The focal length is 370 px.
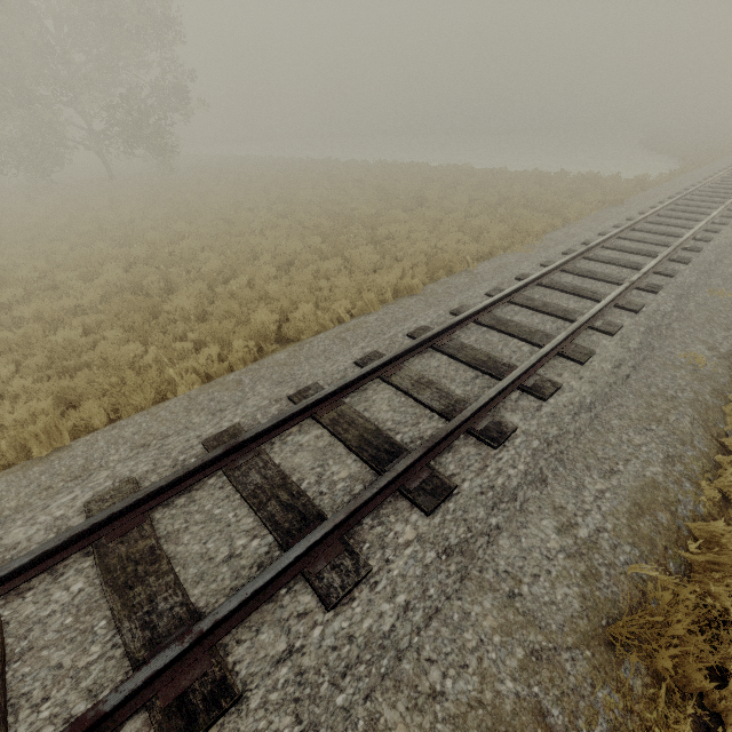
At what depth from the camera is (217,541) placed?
3.42 meters

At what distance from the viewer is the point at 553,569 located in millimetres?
3285

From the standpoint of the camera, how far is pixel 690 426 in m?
4.76

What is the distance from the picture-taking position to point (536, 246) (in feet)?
35.7

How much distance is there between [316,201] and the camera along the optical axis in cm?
1811

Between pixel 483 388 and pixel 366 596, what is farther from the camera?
pixel 483 388

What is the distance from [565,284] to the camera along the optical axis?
7996mm

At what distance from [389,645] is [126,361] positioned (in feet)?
21.2

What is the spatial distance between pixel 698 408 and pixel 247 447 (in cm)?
599

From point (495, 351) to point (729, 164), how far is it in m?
29.2

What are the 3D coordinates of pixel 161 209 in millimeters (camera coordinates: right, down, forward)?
(-9474, -7245, 16984)

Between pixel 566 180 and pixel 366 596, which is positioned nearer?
pixel 366 596

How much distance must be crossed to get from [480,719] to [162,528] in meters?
3.06

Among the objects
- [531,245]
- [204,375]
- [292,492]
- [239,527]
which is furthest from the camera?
[531,245]

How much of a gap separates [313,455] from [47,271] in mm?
11644

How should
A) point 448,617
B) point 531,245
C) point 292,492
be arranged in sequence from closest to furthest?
point 448,617 < point 292,492 < point 531,245

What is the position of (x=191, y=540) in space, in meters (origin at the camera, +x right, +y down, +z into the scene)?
(-1.64, 1.64, 3.44)

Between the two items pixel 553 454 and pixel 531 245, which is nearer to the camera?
pixel 553 454

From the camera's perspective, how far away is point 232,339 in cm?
743

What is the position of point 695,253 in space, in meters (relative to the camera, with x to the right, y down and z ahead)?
(8.62, -2.94, 9.56)

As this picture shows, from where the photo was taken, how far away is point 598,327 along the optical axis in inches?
252
